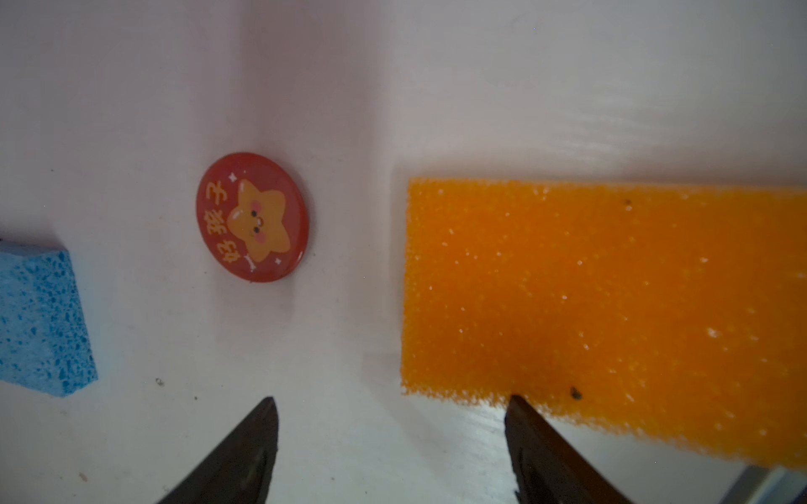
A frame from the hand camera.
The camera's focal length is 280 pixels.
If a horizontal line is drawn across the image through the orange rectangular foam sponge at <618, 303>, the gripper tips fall below it.
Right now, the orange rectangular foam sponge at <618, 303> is 3.0in from the gripper tips.
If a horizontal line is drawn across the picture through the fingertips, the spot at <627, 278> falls above it.
